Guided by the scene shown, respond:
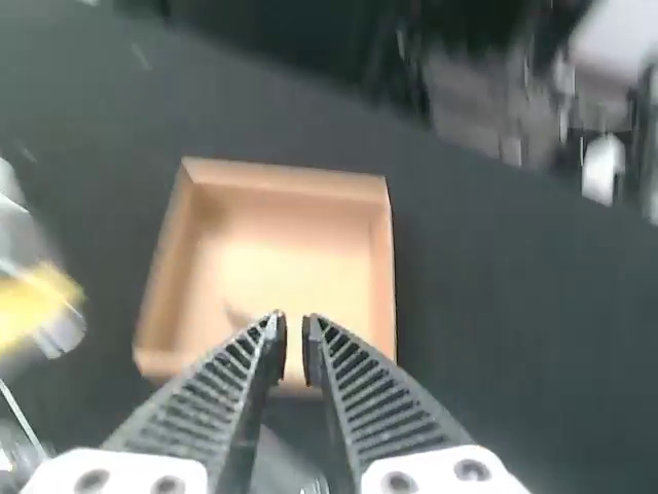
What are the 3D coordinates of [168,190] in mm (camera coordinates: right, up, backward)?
(-125, 41, -377)

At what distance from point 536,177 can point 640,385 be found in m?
0.182

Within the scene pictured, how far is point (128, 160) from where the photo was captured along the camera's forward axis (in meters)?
0.388

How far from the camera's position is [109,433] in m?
0.300

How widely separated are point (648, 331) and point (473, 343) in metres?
0.141

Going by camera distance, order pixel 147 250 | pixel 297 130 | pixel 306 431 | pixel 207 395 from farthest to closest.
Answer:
pixel 297 130, pixel 147 250, pixel 306 431, pixel 207 395

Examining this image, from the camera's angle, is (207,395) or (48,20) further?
(48,20)

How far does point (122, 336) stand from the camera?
0.326m

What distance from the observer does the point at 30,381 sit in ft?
1.017

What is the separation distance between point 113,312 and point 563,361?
328mm

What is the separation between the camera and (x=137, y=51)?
43.8 centimetres

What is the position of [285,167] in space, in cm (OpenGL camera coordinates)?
(-3.2, 6.3, -39.6)

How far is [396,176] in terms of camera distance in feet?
1.318

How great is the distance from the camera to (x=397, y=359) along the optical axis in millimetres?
335

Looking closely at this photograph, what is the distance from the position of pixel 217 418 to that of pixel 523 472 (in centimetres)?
29.7

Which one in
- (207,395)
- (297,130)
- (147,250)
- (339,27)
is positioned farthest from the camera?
(339,27)

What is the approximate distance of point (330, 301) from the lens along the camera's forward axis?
1.128 feet

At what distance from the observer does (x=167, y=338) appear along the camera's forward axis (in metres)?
0.321

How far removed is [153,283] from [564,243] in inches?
12.90

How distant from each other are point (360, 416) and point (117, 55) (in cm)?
44.8

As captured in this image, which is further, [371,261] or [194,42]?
[194,42]

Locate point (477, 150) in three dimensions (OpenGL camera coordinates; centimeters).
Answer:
(13.9, 8.1, -42.0)
